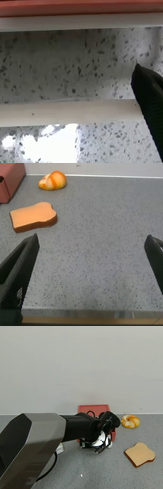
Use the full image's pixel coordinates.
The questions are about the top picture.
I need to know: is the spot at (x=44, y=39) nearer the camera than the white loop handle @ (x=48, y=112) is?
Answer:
nope
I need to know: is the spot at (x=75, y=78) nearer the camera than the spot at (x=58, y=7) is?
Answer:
nope
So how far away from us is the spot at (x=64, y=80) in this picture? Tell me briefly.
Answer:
It's roughly 6.1 inches from the lens.
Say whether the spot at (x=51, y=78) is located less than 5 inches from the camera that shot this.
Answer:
nope
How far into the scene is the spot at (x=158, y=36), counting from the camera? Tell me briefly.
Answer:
Its depth is about 6.5 inches.
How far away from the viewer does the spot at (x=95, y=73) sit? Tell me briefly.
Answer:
That's 6.2 inches.
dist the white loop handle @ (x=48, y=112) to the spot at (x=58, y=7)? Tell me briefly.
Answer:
That's roughly 2.3 inches.
